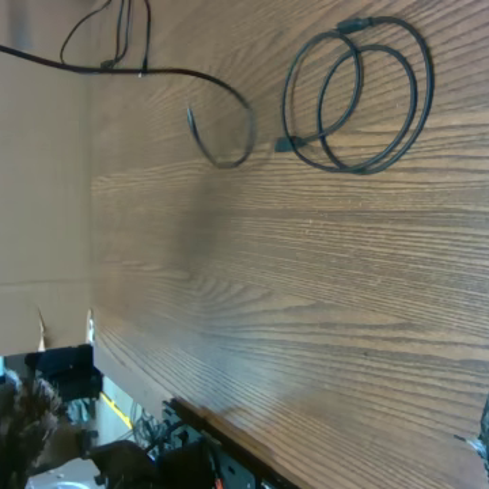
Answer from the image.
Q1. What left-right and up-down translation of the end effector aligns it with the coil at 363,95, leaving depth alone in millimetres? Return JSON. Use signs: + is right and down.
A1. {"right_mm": 79, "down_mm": -28}

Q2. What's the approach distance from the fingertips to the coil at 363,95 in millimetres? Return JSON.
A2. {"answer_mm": 336}

